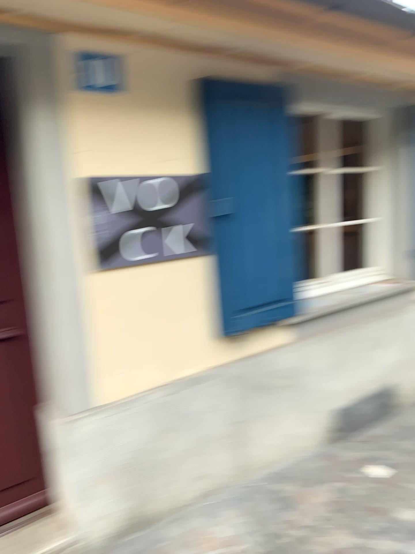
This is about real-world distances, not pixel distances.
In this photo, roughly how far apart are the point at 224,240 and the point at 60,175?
0.86 metres

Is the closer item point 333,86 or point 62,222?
point 62,222

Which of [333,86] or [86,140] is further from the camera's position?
[333,86]

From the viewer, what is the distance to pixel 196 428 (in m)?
2.31

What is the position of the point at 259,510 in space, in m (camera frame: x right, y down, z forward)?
(0.26, 1.18, 2.32)

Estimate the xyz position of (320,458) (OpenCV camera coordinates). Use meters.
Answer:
(0.67, 1.11, 2.79)

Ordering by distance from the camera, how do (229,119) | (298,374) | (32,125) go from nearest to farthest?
(32,125)
(229,119)
(298,374)

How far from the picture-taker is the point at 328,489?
2.50m

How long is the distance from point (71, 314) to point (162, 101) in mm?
1033

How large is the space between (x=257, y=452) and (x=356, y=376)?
1.00 m

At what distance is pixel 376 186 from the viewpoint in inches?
138

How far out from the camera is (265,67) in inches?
97.8

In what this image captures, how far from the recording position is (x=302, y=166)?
305 cm

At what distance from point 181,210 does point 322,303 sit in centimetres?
125

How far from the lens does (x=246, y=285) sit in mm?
2428

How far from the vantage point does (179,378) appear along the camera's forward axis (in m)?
2.24

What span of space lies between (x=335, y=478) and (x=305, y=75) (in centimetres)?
231

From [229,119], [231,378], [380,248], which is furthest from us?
[380,248]

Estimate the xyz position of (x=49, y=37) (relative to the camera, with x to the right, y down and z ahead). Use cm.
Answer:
(-61, -91, 177)

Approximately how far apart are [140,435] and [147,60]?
1676 millimetres

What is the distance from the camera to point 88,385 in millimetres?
1952

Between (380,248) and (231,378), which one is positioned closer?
(231,378)

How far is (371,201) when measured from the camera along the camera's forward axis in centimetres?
353
